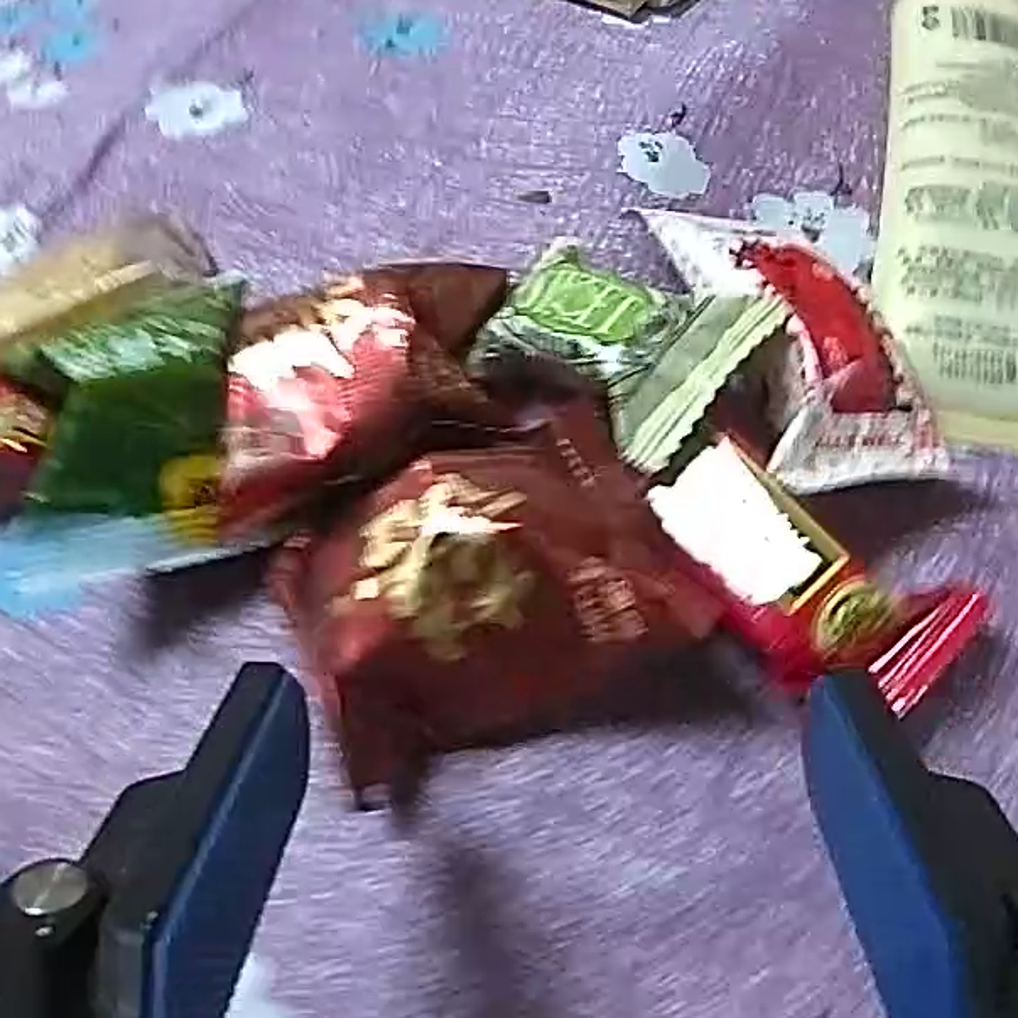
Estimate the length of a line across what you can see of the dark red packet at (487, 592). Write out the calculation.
Real span ≈ 4.3 cm
Opposite edges: (425, 457), (546, 719)
Span in the image = √((546 - 425)² + (719 - 457)²) = 289 px
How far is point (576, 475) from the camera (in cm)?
14.9
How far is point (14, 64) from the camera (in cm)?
26.5
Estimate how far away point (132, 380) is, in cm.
15.3
